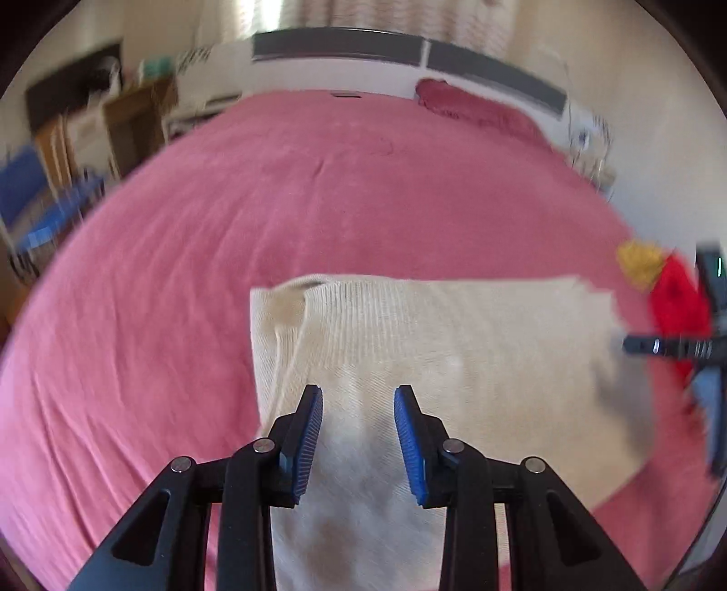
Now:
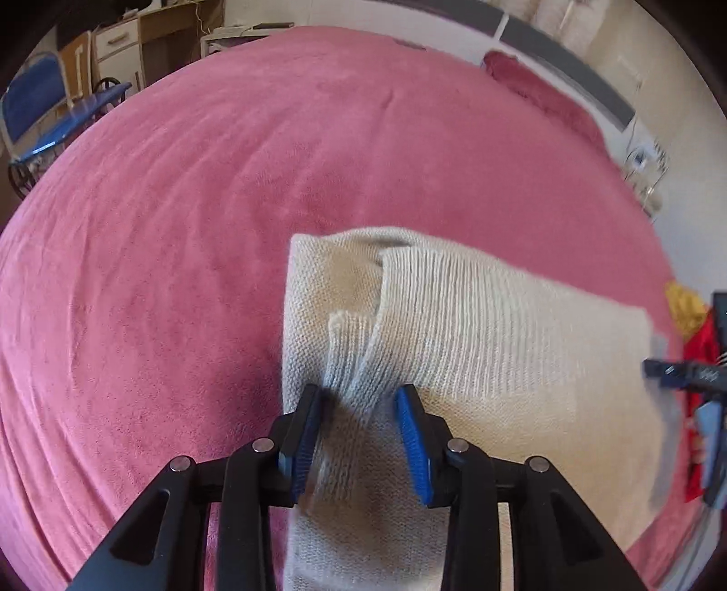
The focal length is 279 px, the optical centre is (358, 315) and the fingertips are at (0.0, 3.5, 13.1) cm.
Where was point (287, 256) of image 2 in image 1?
[249, 305]
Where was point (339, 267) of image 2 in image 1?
[279, 307]
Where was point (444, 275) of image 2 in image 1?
[343, 297]
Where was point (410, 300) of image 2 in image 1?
[324, 316]
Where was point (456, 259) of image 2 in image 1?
[350, 285]
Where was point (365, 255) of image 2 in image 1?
[295, 297]
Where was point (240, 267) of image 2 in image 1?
[224, 318]
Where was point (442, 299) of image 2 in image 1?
[344, 312]
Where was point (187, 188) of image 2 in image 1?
[182, 272]
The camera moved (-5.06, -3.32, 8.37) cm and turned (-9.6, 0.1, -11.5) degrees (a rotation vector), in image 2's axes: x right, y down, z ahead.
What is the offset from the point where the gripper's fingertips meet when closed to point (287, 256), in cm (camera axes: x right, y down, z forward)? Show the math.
Match in image 1: (249, 305)
Lens distortion: too large to triangulate
Depth by eye: about 15.5 cm
Right of the camera: about -4.1 cm
Down from the camera: about -3.4 cm
Offset = (right, down, depth) - fingertips = (-4.1, -3.4, 15.5) - (0.0, 3.5, 13.1) = (-4.1, -6.9, 2.4) cm
Would closing now pinch that exact spot? no
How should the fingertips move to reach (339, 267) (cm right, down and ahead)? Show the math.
Match in image 1: (279, 307)
Lens distortion: small
Corrected for the turn = (279, 307) rotated by (9.6, -0.1, 11.5) degrees = (285, 244)
Disparity in x = 285 - 339 = -54 px
Pixels from centre = 285 - 358 = -73 px
Depth = (focal length * move right - pixels from centre * move ahead) / disparity = (279 * (-5.06) - (-73) * 8.37) / (-54) = (-1411.74 - (-611.01)) / (-54) = -800.73 / (-54) = 14.8 cm
Right of the camera = (x - centre x) * depth / focal length = (339 - 358) * 14.8 / 279 = -1.0 cm
Down from the camera = (y - centre y) * depth / focal length = (267 - 315) * 14.8 / 279 = -2.5 cm
Offset = (right, down, depth) - fingertips = (-1.0, -2.5, 14.8) - (0.0, 3.5, 13.1) = (-1.0, -6.0, 1.7) cm
Would closing now pinch that exact spot? no
